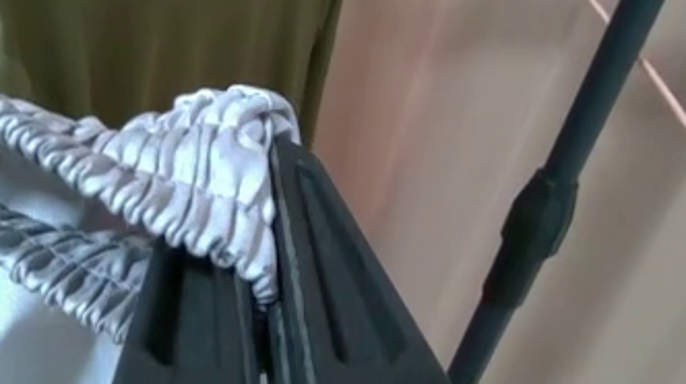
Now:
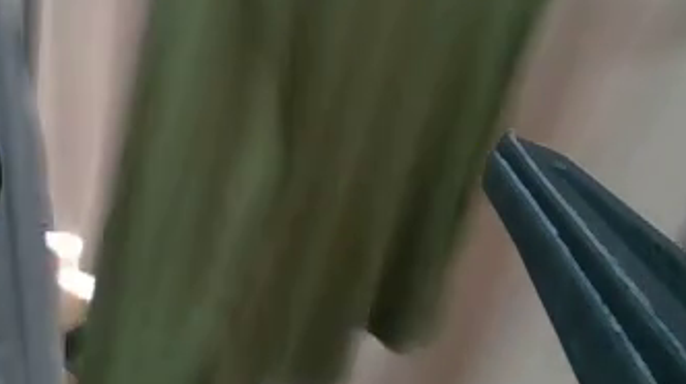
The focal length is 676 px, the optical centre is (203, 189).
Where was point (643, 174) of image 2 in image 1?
[449, 172]
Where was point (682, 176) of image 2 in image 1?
[482, 172]
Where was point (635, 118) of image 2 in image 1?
[437, 122]
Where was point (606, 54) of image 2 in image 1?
[405, 64]
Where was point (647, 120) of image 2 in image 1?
[447, 123]
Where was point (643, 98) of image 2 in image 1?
[441, 102]
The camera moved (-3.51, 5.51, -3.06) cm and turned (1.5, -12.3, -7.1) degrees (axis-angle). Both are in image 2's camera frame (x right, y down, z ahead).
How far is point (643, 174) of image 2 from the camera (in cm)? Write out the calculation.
Same point in image 1: (449, 172)
Lens distortion: small
Corrected for the turn = (449, 172) rotated by (-1.5, 12.3, 7.1) degrees = (629, 232)
Shift in y = 232 − 174 = 58 px
Pixels from centre = 232 − 189 = 43 px
Depth = (focal length × move down − pixels from centre × move ahead) / shift = (676 × 5.51 − 43 × (-3.06)) / 58 = (3724.76 − (-131.58)) / 58 = 3856.34 / 58 = 66.5 cm
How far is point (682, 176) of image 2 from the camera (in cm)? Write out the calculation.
Same point in image 1: (482, 172)
Lens distortion: small
Corrected for the turn = (482, 172) rotated by (-1.5, 12.3, 7.1) degrees = (670, 237)
Shift in y = 237 − 176 = 61 px
Pixels from centre = 237 − 189 = 48 px
Depth = (focal length × move down − pixels from centre × move ahead) / shift = (676 × 5.51 − 48 × (-3.06)) / 61 = (3724.76 − (-146.88)) / 61 = 3871.64 / 61 = 63.5 cm
